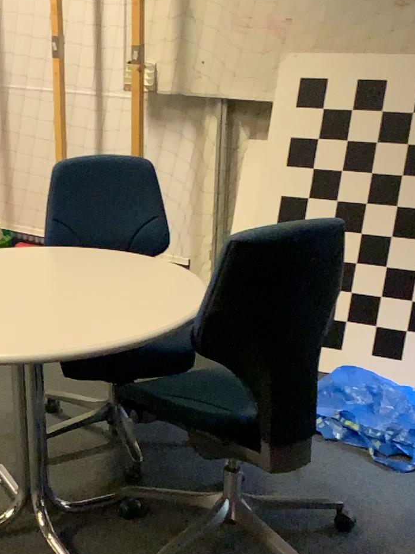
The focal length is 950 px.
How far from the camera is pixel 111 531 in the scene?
272cm

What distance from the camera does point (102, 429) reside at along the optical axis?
3.38 meters

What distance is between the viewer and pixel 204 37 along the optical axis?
431 centimetres

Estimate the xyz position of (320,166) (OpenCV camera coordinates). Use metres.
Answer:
(0.46, -0.45, 3.98)

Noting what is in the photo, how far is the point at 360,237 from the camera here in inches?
153

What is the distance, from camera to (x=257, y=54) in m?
4.20

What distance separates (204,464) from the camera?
2888 mm

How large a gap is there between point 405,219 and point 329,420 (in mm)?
916

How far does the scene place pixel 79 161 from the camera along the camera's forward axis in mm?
3296

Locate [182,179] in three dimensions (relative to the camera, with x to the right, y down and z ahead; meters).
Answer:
(-0.12, -0.47, 4.64)

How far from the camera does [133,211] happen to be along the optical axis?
3246 mm

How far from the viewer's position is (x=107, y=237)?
3227 mm

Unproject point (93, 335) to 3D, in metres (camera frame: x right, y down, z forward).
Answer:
(-0.26, 0.13, 2.13)
